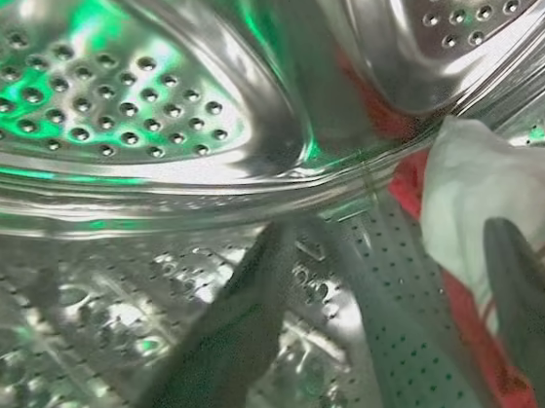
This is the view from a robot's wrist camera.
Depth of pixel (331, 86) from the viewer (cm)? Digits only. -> 31
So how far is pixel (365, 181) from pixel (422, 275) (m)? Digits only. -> 0.08
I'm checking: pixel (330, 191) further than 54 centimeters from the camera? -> Nope.
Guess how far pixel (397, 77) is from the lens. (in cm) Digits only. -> 30
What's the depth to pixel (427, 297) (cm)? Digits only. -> 25
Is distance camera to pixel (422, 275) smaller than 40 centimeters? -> Yep.
